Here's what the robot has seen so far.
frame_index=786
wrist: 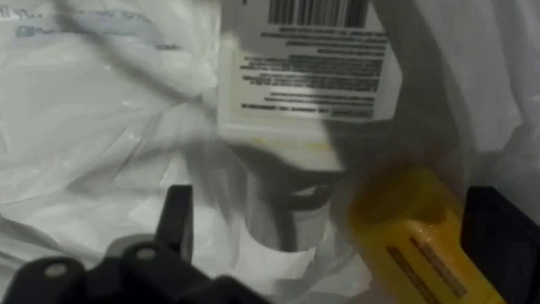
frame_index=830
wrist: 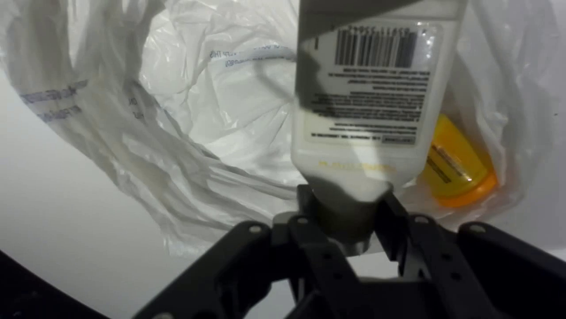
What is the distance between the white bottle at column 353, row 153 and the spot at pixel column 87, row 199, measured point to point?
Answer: About 361 millimeters
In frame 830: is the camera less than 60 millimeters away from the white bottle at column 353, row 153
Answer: Nope
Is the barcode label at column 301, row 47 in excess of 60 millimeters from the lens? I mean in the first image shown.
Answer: Yep
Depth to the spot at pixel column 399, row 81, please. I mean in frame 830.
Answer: About 115 millimeters
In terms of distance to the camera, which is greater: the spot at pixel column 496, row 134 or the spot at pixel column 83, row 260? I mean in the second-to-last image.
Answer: The spot at pixel column 83, row 260
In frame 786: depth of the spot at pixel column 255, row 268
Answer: About 236 millimeters
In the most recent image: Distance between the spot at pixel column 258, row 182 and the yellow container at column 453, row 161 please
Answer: About 158 millimeters
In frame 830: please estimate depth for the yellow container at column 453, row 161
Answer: About 224 millimeters
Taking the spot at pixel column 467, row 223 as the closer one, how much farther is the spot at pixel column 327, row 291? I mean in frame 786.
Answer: About 70 millimeters
